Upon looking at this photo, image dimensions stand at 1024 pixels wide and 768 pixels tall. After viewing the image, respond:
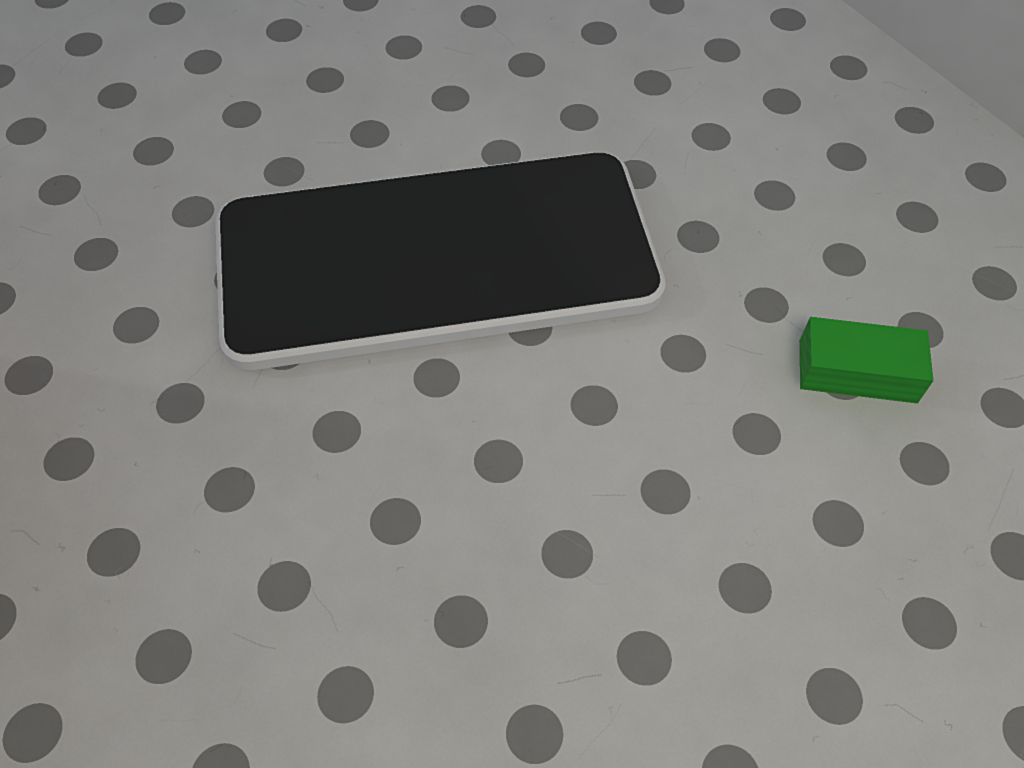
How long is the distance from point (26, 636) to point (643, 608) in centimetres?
18.0

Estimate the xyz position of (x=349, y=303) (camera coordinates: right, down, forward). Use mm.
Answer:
(-56, -28, 339)

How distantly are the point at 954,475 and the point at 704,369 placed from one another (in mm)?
86

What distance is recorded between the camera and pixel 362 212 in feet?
1.186

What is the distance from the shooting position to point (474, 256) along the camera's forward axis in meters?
0.351

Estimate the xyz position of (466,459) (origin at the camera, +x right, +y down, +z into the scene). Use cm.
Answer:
(-1.5, 2.4, 31.6)

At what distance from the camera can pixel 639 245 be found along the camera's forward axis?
35.5 cm

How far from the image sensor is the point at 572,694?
276mm

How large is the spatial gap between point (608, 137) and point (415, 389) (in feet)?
0.461

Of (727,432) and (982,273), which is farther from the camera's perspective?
(982,273)

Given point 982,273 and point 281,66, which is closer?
point 982,273

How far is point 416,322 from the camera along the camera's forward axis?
0.335m

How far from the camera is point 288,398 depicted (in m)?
0.328

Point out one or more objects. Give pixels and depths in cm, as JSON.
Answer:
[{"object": "phone", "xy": [431, 259], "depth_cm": 35.0}]

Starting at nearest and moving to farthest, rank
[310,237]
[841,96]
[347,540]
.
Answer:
[347,540] < [310,237] < [841,96]

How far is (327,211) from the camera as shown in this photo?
1.187 ft

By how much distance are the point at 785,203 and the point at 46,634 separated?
0.295 meters

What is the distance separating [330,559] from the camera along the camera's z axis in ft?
0.975
